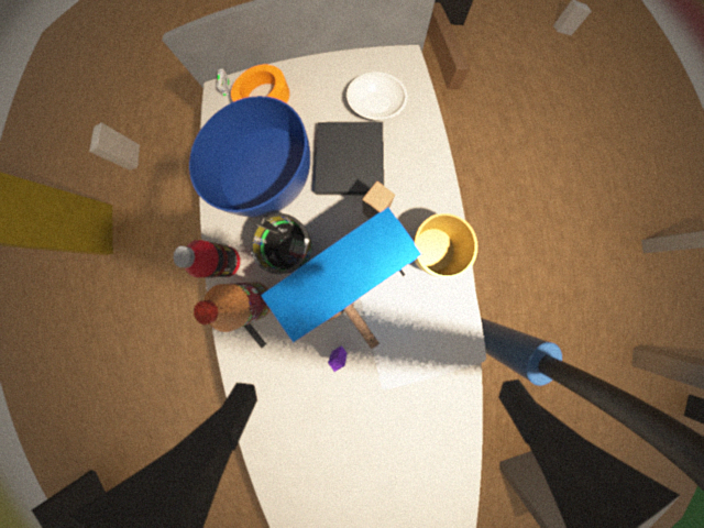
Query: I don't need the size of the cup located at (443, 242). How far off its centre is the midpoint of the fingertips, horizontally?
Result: 152 mm
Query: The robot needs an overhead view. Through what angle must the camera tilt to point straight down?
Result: 3°
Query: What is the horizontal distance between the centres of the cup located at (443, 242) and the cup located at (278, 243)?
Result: 248 mm
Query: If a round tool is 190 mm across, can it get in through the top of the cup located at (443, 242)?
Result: No
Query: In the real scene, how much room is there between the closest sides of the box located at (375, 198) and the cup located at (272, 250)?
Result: 92 mm
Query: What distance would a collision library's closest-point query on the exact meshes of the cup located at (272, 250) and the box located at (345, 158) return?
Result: 67 mm
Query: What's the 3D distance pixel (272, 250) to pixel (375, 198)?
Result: 199 mm
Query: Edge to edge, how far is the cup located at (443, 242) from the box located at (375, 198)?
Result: 57 mm
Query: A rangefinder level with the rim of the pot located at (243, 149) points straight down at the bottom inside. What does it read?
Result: 97 mm
